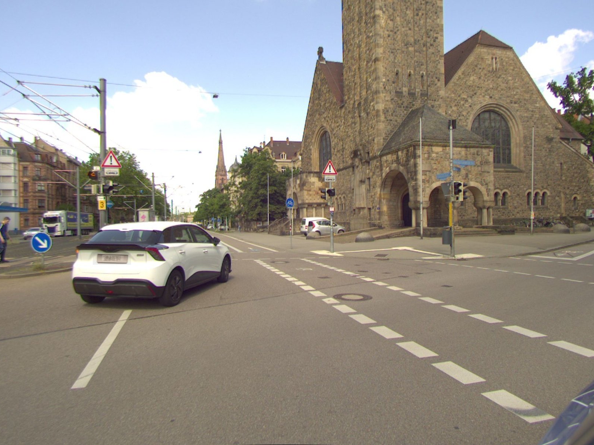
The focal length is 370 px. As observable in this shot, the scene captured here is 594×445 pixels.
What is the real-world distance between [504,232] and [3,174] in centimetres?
9247

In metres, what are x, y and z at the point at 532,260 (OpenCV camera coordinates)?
(8.75, 1.36, 13.95)

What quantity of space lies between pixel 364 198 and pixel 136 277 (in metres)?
30.2

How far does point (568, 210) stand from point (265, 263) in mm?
42554

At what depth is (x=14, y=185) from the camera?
77.4m

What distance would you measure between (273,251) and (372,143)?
17815mm

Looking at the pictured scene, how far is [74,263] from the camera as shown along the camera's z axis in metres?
6.15

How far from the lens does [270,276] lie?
10202 millimetres

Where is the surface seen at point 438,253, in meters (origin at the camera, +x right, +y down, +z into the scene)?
(6.57, 1.36, 17.32)

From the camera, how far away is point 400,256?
1637 centimetres

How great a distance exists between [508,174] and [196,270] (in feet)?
129

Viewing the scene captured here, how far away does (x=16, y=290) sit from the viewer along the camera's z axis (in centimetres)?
825

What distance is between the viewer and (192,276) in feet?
24.0

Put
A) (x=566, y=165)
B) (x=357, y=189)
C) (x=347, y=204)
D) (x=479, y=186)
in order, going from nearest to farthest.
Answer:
(x=479, y=186)
(x=357, y=189)
(x=347, y=204)
(x=566, y=165)

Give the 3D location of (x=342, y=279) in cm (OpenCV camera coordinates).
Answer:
(116, 139, 949)

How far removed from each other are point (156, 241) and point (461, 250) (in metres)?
15.4

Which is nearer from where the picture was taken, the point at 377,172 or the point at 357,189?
the point at 377,172

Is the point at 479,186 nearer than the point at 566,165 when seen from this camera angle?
Yes

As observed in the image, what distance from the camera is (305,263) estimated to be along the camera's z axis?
1348 cm

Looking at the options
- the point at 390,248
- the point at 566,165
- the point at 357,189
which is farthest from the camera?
the point at 566,165

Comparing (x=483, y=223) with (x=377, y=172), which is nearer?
(x=483, y=223)

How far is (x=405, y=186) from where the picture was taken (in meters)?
32.9

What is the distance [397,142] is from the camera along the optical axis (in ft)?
98.2
